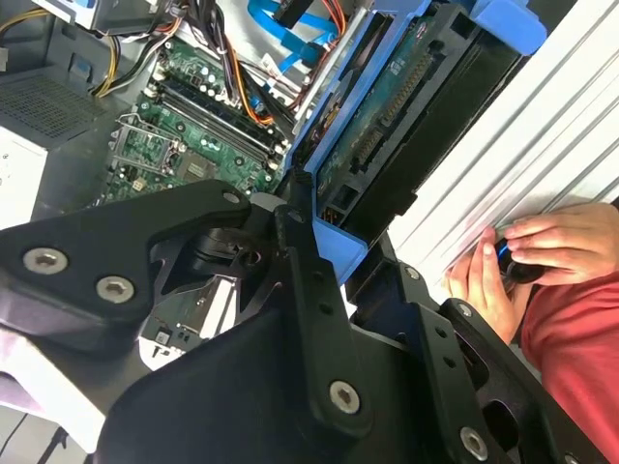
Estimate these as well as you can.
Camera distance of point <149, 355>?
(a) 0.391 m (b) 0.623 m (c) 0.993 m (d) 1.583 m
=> (a) 0.391 m
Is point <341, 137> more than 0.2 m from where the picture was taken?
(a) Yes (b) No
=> (b) No
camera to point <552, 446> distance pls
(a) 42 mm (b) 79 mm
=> (b) 79 mm
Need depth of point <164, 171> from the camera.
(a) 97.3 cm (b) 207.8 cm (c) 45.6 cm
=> (c) 45.6 cm
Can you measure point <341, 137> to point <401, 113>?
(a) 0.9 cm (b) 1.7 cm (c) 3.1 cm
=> (c) 3.1 cm
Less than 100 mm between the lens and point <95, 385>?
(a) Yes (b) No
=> (a) Yes
